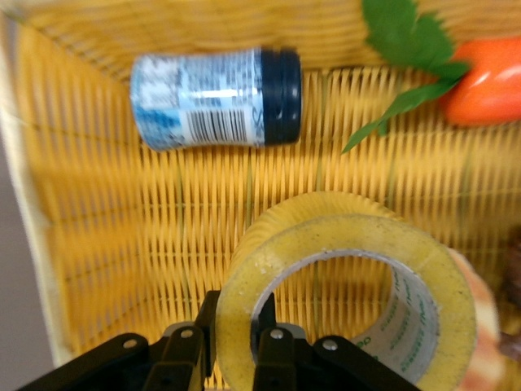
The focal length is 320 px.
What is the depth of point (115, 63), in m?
0.170
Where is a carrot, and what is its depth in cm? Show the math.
Position in the image: (488, 81)
Edges: (480, 40), (480, 125)
Span in the image = 125 − 40 = 85 px
Actual span ≈ 4.0 cm
Depth = focal length × actual span / span in the image = 320 × 4.0 / 85 = 15.1 cm
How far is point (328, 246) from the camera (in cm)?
12.3
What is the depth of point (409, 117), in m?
0.184
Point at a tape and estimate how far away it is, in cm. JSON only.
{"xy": [350, 276], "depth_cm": 20.7}
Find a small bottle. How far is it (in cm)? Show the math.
Position in the image: (216, 98)
Edges: (132, 102), (300, 95)
Span in the image = √((300 − 132)² + (102 − 95)²) = 168 px
Actual span ≈ 7.8 cm
Depth = focal length × actual span / span in the image = 320 × 7.8 / 168 = 14.9 cm
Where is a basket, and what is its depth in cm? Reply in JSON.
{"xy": [122, 244], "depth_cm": 19.8}
